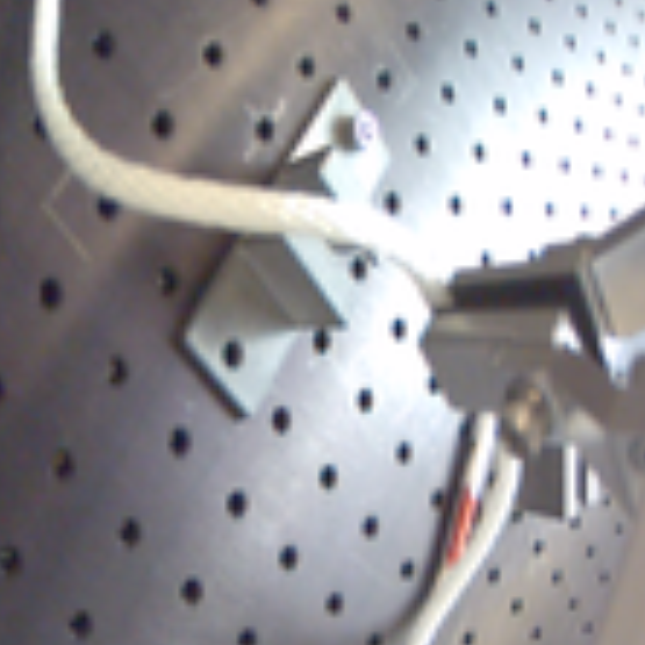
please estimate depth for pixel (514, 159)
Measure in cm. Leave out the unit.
26.7
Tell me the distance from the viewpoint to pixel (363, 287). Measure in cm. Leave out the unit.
21.4
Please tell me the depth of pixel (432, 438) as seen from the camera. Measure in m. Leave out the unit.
0.234
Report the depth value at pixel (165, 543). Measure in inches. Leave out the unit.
6.7
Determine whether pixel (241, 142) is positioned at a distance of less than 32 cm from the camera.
yes
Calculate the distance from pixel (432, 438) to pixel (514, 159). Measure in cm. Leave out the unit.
10.6
